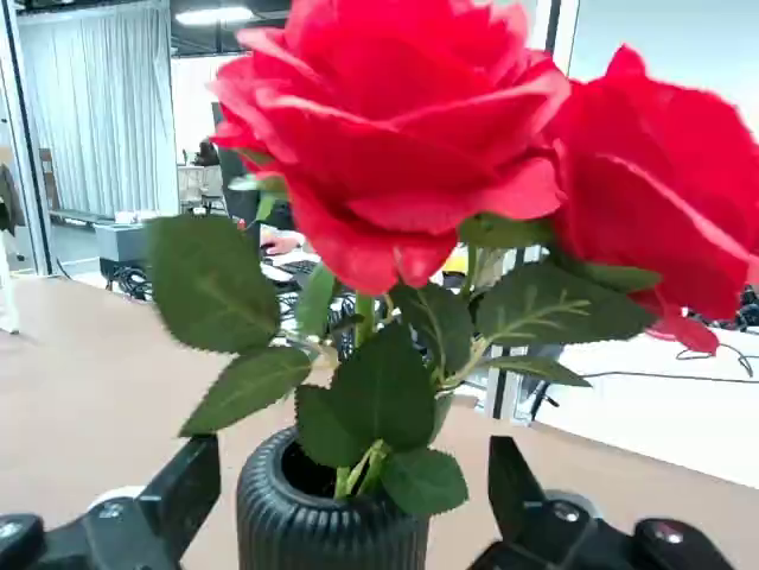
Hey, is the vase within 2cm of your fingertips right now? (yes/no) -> No.
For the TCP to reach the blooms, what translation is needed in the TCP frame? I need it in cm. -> Right 1.4cm, up 8.8cm, back 3.6cm.
